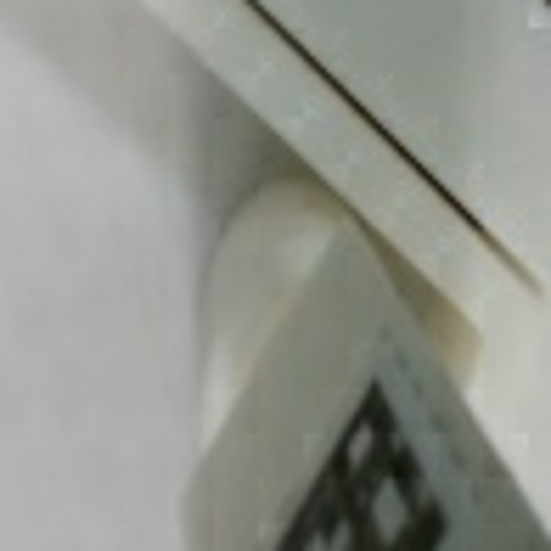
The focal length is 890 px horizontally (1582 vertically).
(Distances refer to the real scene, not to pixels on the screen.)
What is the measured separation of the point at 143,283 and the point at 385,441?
7.0 cm

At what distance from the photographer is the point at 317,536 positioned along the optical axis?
0.296 ft

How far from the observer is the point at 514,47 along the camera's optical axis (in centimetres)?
12.4

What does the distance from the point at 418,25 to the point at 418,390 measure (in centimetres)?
4.3

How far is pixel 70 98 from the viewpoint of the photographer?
0.14 m

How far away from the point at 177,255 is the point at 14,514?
0.04m

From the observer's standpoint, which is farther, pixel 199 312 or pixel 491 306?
pixel 199 312

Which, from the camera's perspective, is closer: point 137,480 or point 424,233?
point 424,233

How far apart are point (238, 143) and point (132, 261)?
2.1 cm

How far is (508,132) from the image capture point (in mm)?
126

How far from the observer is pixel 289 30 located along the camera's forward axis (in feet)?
0.40

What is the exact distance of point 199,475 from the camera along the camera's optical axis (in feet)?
0.37

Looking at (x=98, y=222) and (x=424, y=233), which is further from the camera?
(x=98, y=222)

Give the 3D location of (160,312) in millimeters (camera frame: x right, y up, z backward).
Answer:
(-19, -3, -151)

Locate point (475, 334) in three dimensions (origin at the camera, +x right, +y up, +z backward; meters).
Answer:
(0.029, -0.005, -0.130)

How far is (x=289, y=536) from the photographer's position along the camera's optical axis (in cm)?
9.4

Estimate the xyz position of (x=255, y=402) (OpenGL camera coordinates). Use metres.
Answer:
(-0.002, -0.009, -0.112)

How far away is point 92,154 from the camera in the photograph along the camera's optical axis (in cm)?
14.6

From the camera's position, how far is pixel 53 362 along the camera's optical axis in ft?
0.49

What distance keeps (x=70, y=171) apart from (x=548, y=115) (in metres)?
0.08
